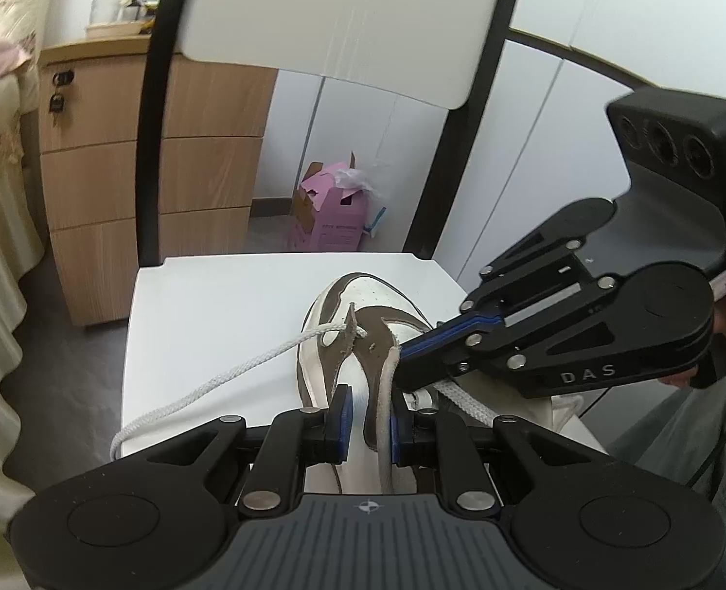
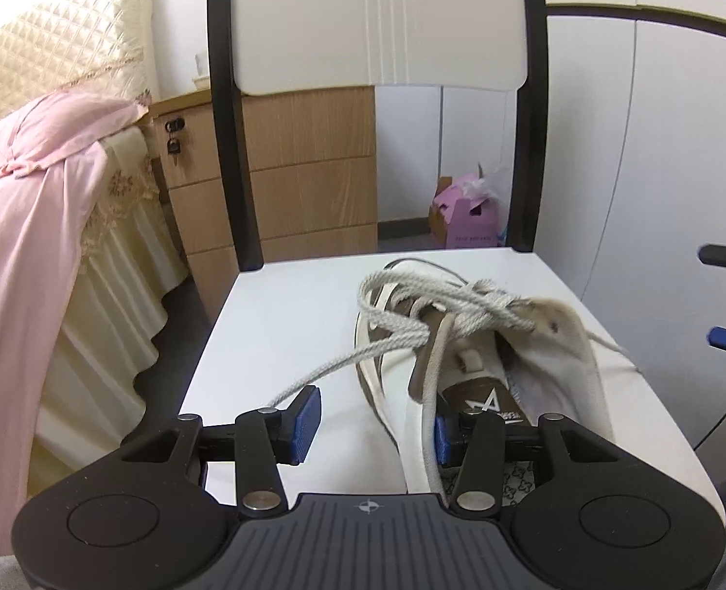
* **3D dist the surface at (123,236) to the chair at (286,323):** 51.0 cm.
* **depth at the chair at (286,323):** 31.1 cm.
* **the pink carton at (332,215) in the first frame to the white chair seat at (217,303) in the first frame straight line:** 58.1 cm.
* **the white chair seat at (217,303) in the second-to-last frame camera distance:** 29.1 cm.
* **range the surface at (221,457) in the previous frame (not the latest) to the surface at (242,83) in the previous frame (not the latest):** 60.1 cm.
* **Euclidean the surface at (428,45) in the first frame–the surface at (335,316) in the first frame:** 28.6 cm.
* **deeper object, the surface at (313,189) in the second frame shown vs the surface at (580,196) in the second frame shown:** The surface at (313,189) in the second frame shown.
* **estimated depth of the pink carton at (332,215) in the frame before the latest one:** 83.7 cm.
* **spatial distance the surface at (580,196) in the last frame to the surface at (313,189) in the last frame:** 49.8 cm.
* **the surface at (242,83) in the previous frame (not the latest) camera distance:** 50.5 cm.
